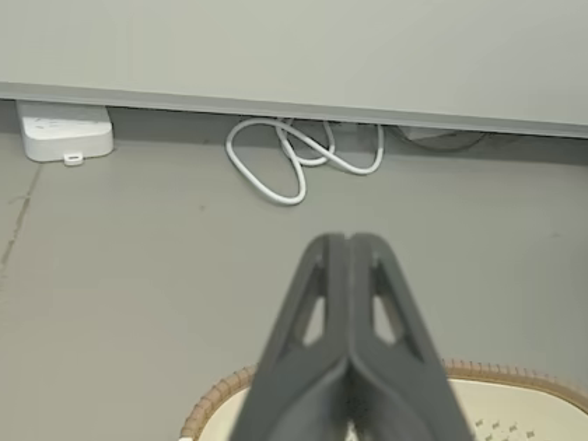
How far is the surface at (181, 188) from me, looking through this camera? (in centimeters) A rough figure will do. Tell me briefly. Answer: It's roughly 78cm from the lens.
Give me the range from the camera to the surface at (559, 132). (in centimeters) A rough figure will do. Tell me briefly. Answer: 85cm from the camera.
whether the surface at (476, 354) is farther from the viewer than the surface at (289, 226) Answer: No.
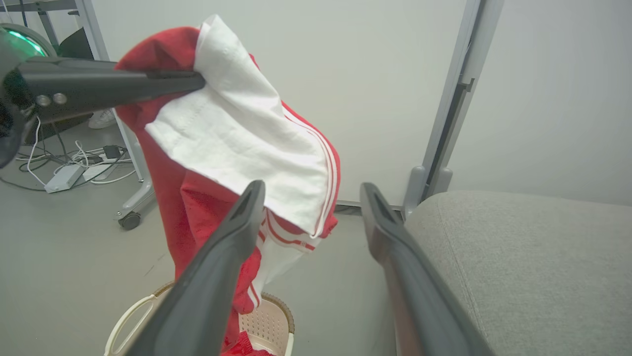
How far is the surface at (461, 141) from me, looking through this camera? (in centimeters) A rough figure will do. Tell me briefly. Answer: It's roughly 67cm from the lens.
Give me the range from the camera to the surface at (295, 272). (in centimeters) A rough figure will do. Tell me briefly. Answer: 69cm from the camera.
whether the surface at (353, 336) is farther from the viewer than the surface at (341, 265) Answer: No.
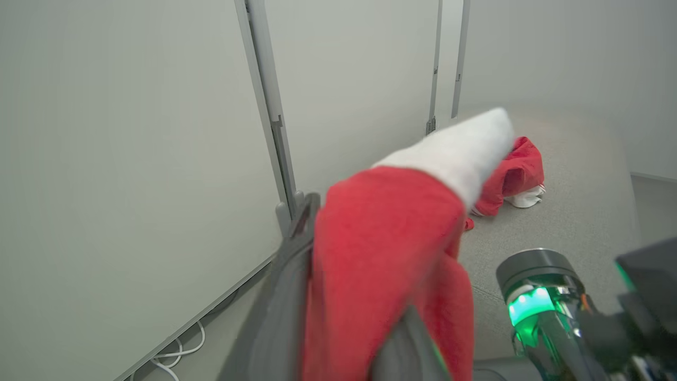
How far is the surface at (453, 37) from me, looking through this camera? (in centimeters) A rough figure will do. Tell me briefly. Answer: It's roughly 125cm from the lens.
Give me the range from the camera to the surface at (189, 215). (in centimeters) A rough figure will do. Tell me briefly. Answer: 59cm from the camera.
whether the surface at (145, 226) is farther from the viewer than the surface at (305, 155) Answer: No.
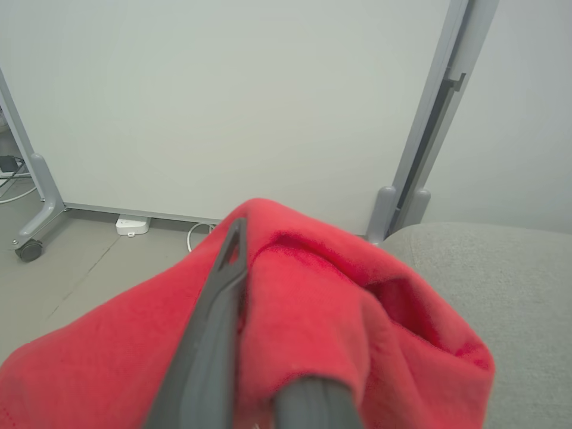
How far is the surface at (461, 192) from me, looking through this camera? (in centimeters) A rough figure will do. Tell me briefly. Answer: It's roughly 72cm from the lens.
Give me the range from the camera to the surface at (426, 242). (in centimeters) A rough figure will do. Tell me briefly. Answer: 41cm from the camera.
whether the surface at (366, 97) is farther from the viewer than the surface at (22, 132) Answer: No.
